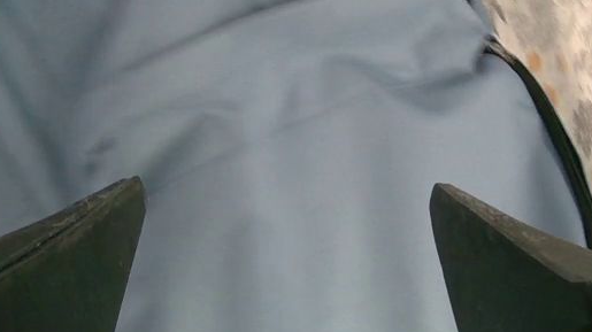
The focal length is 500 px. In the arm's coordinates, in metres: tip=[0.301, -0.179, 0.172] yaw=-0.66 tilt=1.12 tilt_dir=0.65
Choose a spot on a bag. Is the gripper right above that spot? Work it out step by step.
Bag: pixel (133, 14)
Spot straight below the gripper: (199, 202)
Error right in the image: about -0.032 m
Error up in the image: about 0.083 m
Image right, in the arm's axes = (cos(yaw), sin(yaw)) = (cos(-0.66), sin(-0.66)) = (0.790, -0.613)
Image up, in the arm's axes = (-sin(yaw), cos(yaw)) = (0.613, 0.790)
Move = error right * image right + error up * image up = -0.032 * (0.790, -0.613) + 0.083 * (0.613, 0.790) = (0.026, 0.085) m
Goal = tip + move = (0.301, -0.179) + (0.026, 0.085) = (0.327, -0.094) m
Length of the move = sqrt(0.026^2 + 0.085^2) = 0.089 m
Lined up (within 0.02 m)? 0.089 >= 0.02, so no
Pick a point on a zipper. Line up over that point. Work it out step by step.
Zipper: pixel (556, 131)
Spot straight below the gripper: (199, 202)
Error right in the image: about 0.216 m
Error up in the image: about 0.046 m
Image right, in the arm's axes = (cos(yaw), sin(yaw)) = (cos(-0.66), sin(-0.66)) = (0.790, -0.613)
Image up, in the arm's axes = (-sin(yaw), cos(yaw)) = (0.613, 0.790)
Move = error right * image right + error up * image up = 0.216 * (0.790, -0.613) + 0.046 * (0.613, 0.790) = (0.199, -0.096) m
Goal = tip + move = (0.301, -0.179) + (0.199, -0.096) = (0.500, -0.275) m
Length of the move = sqrt(0.199^2 + (-0.096)^2) = 0.221 m
Lined up before moving (within 0.02 m)? 0.221 >= 0.02, so no
